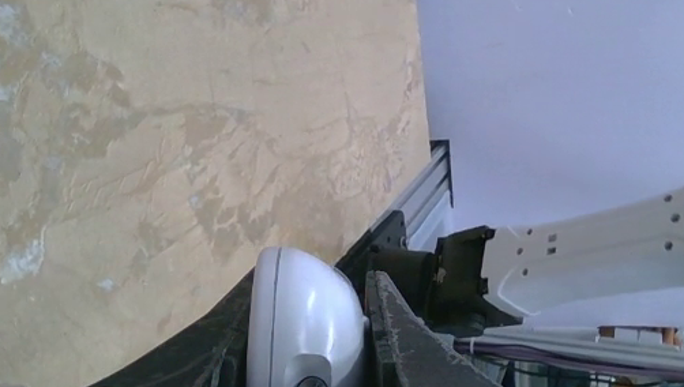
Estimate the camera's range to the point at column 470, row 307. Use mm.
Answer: 478
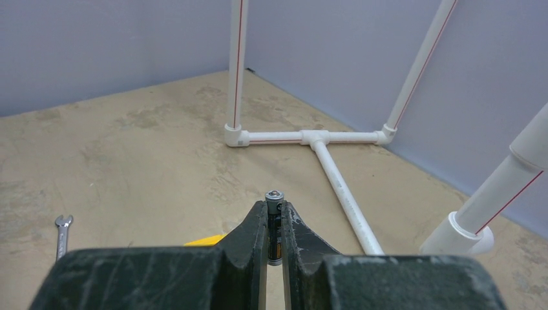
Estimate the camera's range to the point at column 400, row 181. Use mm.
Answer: 593
